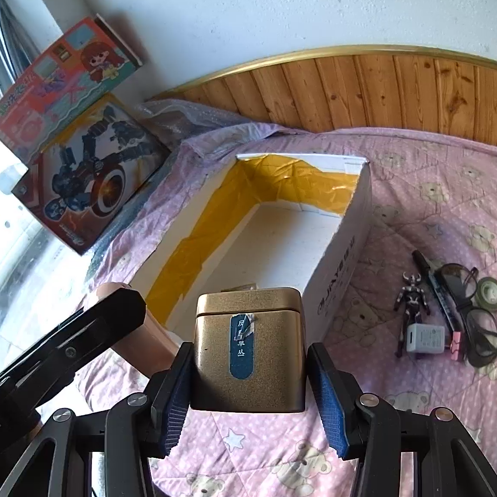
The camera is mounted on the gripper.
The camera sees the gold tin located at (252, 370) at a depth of 3.8 inches.
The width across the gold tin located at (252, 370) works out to 1.7 inches.
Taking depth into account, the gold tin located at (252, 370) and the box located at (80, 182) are 31.6 inches apart.
